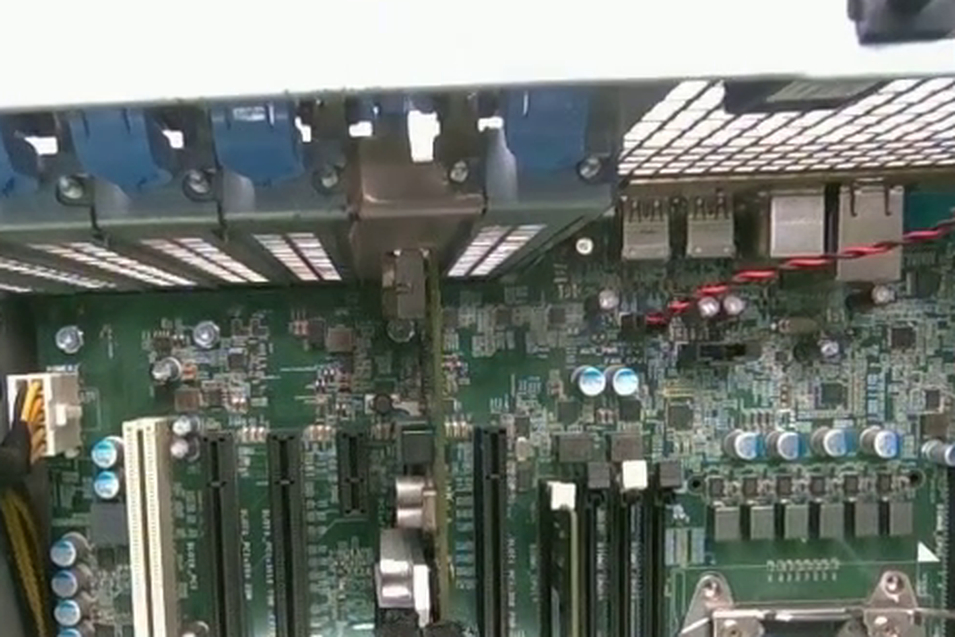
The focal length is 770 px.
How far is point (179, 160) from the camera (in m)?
0.118
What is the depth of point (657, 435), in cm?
23.0
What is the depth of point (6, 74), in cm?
7.8
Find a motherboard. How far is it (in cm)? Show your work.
Pixel: (674, 507)
Opposite edges: (54, 519), (948, 524)
Span in the image = sqrt((948 - 54)**2 + (524 - 519)**2) = 894 px
Real span ~ 27.4 cm
Depth = focal length * real span / span in the image = 770 * 27.4 / 894 = 23.6 cm
